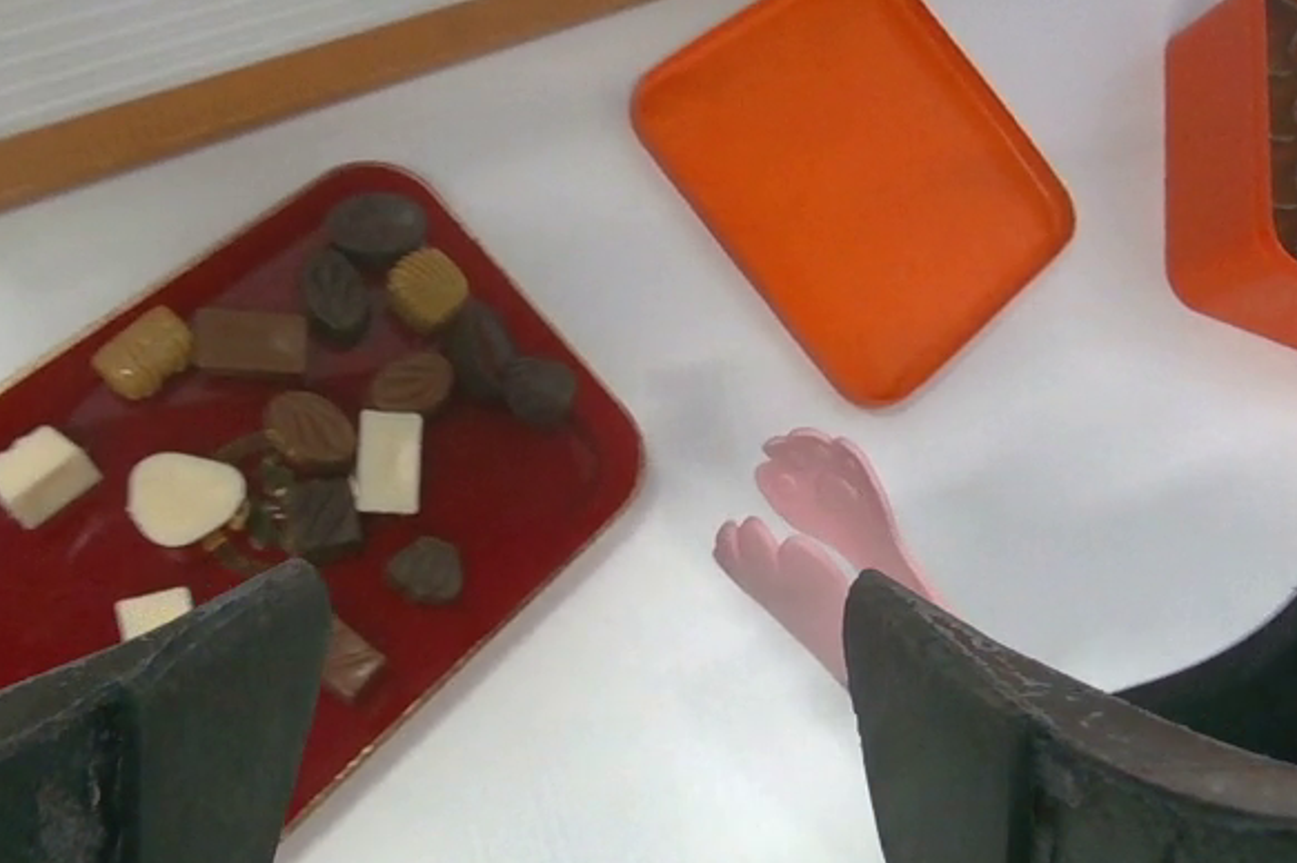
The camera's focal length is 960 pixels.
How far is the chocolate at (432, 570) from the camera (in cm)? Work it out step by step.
True span ≈ 2.5 cm
Edges: (388, 570), (461, 570)
Apparent span = 461 - 388 = 73 px
Depth = focal length * true span / apparent span = 960 * 2.5 / 73 = 32.9 cm
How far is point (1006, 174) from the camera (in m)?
0.492
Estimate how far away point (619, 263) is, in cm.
40.8
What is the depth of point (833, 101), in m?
0.465
